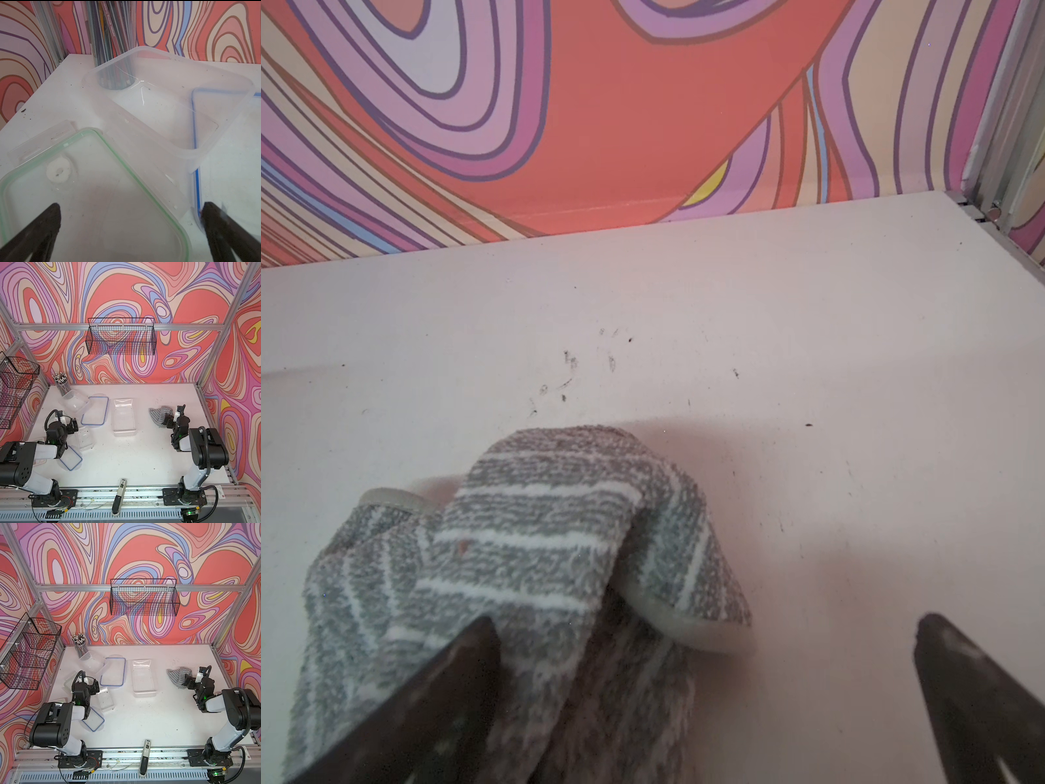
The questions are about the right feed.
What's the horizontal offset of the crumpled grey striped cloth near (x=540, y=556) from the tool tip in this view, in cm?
left 4.0
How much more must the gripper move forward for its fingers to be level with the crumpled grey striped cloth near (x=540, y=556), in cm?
1.5
